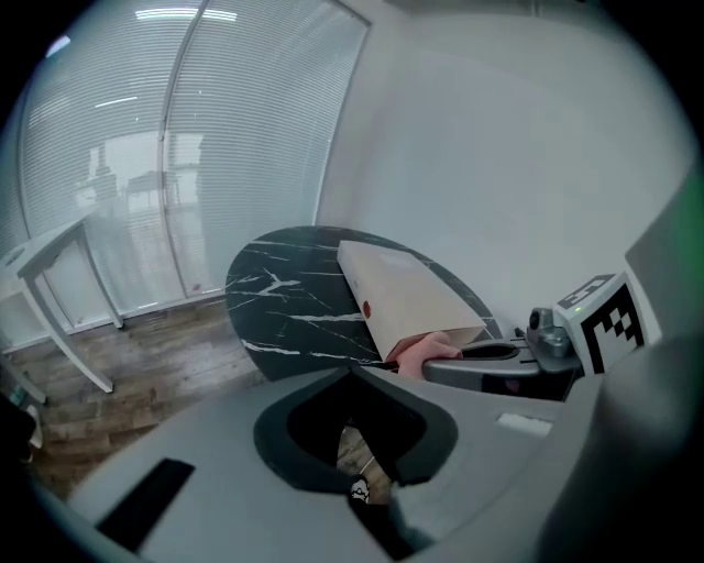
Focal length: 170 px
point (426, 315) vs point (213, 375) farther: Point (213, 375)
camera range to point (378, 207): 1.205 meters
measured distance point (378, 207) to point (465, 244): 0.690 meters
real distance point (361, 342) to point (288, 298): 0.150 meters
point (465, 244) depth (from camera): 0.808 meters
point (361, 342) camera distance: 0.252 meters
